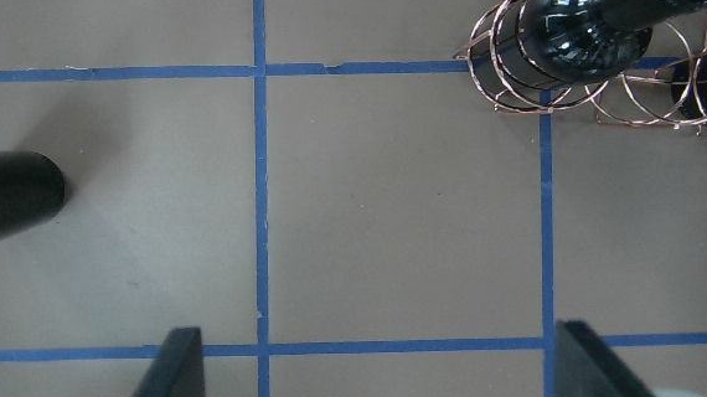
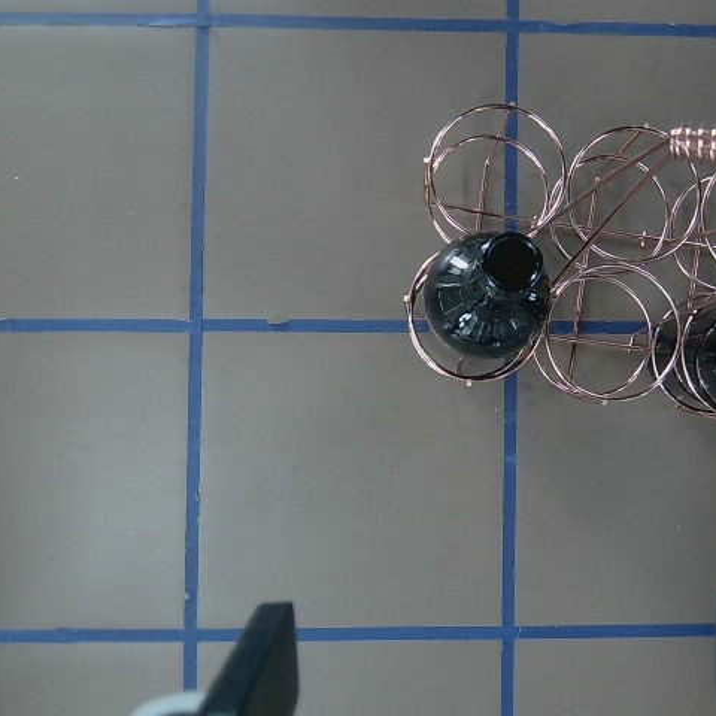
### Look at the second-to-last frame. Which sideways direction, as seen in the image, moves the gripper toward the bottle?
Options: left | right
right

